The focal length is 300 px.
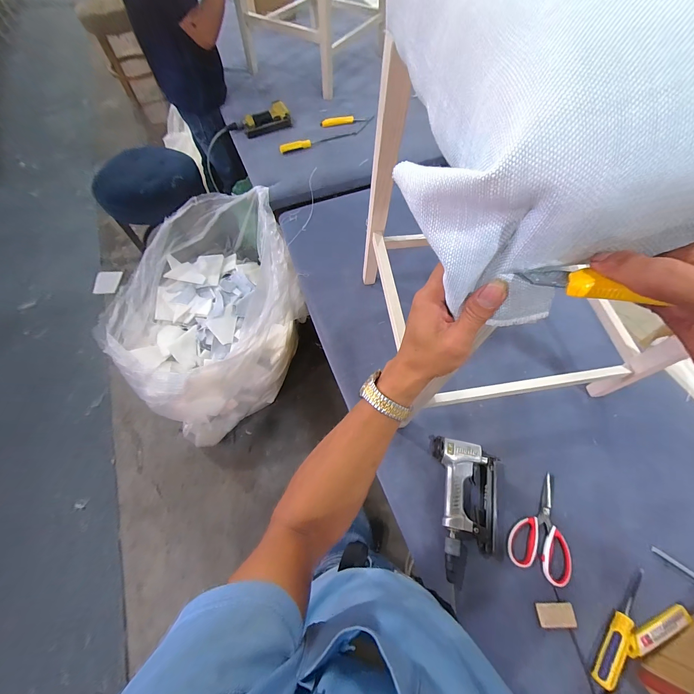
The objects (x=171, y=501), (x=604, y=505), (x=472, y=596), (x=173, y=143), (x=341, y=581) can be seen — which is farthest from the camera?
(x=173, y=143)

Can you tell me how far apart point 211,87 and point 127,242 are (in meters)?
1.20

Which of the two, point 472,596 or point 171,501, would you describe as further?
point 171,501

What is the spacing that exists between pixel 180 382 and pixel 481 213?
3.957ft

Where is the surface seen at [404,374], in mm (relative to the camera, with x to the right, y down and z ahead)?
(57, 27, 300)

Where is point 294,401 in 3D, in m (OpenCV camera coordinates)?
(-0.261, 0.271, 1.509)

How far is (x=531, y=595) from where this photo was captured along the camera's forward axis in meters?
0.56

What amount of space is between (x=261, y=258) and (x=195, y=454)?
98.4 centimetres

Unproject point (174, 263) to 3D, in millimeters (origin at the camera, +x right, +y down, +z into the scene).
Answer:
(-785, -379, 1373)

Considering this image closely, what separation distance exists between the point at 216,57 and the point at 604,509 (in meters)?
1.96

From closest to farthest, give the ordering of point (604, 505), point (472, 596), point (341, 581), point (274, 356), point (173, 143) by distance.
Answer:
1. point (341, 581)
2. point (472, 596)
3. point (604, 505)
4. point (274, 356)
5. point (173, 143)

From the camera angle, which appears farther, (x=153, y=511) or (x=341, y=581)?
(x=153, y=511)

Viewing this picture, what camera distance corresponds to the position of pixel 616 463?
0.67m

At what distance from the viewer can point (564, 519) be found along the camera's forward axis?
2.023ft

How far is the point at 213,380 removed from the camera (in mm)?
1154

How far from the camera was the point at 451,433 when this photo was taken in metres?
0.70

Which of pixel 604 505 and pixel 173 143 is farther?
pixel 173 143

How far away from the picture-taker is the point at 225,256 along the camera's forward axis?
1.45 metres

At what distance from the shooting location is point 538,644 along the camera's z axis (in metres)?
0.53

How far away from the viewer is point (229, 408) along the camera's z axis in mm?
1288

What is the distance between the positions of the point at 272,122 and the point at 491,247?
52.82 inches

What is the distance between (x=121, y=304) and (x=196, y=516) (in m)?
0.98

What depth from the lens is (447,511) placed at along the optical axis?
1.984 feet
